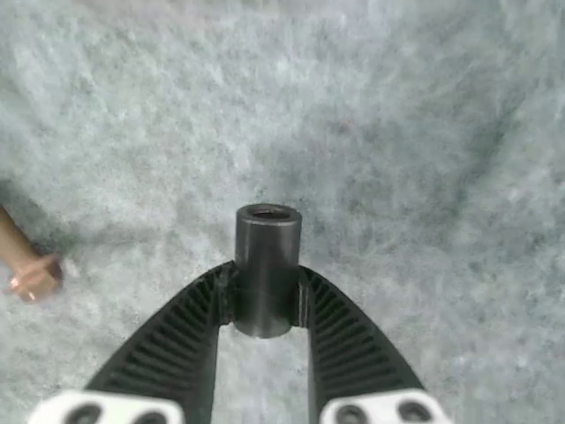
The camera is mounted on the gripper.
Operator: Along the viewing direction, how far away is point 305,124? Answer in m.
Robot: about 0.132m
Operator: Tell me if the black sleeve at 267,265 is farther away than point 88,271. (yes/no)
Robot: no
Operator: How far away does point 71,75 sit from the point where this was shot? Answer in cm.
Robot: about 13.0cm
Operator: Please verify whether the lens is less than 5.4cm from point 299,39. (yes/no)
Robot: no
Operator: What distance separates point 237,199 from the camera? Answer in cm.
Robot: about 13.8cm
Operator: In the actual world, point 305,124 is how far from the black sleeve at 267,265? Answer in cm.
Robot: about 5.0cm
